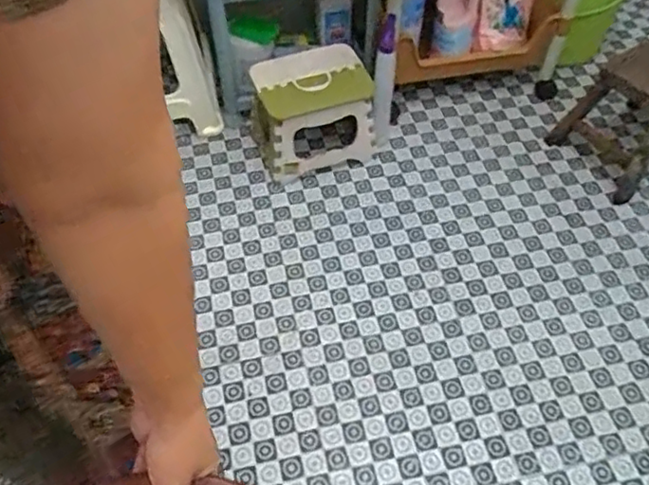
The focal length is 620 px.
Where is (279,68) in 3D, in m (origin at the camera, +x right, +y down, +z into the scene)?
(-0.096, -0.372, 1.317)

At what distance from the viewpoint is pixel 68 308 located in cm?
52.9

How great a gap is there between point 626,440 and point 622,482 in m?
0.07

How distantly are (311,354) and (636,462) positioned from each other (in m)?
0.57

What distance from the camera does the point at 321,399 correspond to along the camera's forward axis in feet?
3.54

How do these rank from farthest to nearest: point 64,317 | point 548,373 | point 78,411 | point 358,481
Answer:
1. point 548,373
2. point 358,481
3. point 78,411
4. point 64,317

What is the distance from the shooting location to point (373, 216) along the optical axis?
1334 millimetres

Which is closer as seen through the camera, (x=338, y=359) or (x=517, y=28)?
(x=338, y=359)

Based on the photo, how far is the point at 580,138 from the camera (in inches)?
57.20

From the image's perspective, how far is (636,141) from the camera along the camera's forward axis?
1431mm

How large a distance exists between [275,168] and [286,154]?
46 mm

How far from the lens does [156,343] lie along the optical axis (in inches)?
15.46

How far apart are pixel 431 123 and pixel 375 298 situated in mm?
505

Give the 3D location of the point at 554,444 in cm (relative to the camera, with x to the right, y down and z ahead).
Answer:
(38.8, 34.2, 104.1)

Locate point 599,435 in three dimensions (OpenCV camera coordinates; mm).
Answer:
(465, 327, 1045)

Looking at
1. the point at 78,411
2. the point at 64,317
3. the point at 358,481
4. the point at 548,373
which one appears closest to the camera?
the point at 64,317

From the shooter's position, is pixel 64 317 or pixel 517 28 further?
pixel 517 28

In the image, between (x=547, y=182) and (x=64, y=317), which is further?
(x=547, y=182)

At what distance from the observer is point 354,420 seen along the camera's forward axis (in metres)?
1.06

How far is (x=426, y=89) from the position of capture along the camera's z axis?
59.67 inches

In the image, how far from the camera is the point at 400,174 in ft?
4.58

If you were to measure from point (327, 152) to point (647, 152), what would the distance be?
0.72m

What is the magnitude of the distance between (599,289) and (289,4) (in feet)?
3.23
